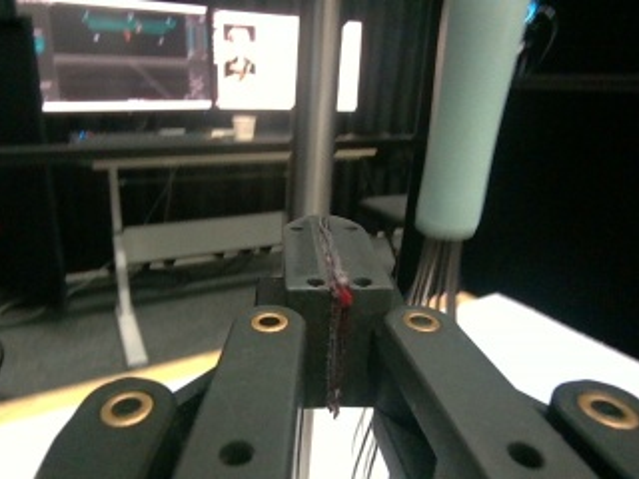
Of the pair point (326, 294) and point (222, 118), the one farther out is point (222, 118).
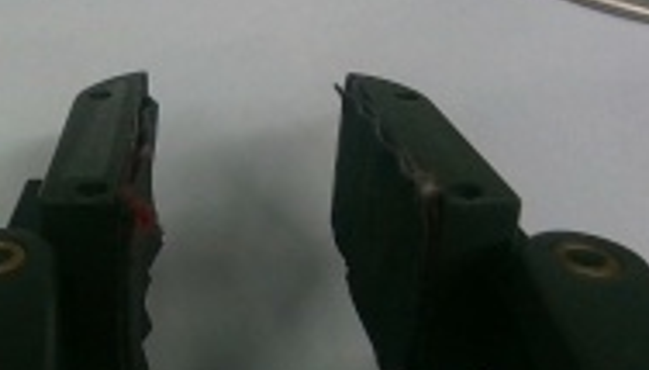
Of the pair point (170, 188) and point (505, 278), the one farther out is point (170, 188).
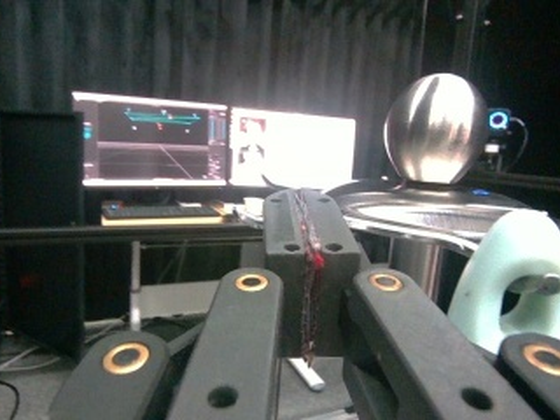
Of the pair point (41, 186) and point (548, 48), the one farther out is point (41, 186).
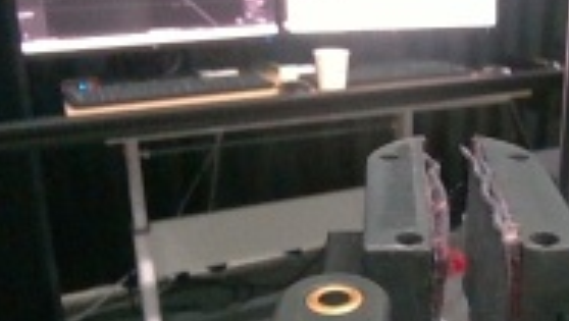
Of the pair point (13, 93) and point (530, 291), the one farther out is point (13, 93).
